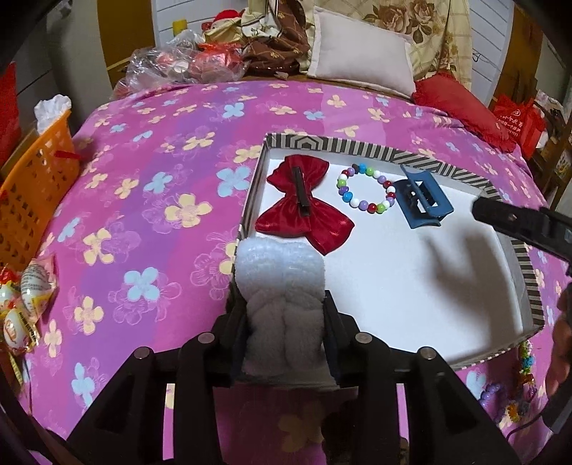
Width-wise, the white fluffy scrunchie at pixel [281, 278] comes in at 1.4 inches.
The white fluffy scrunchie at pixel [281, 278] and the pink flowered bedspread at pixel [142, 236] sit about 6.2 inches from each other.
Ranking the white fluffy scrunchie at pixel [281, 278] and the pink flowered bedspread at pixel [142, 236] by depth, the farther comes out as the pink flowered bedspread.
